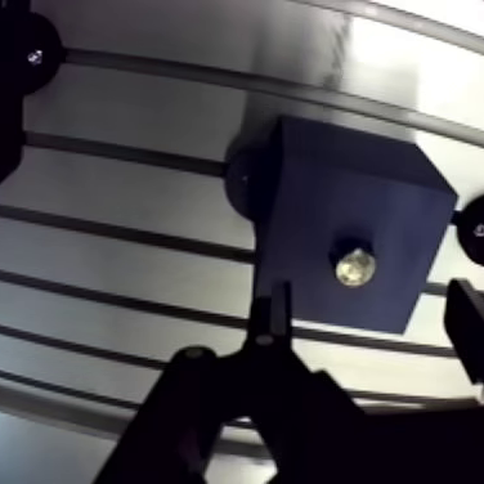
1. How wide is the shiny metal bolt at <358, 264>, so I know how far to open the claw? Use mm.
Approximately 16 millimeters
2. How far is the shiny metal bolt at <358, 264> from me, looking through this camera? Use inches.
Approximately 8 inches
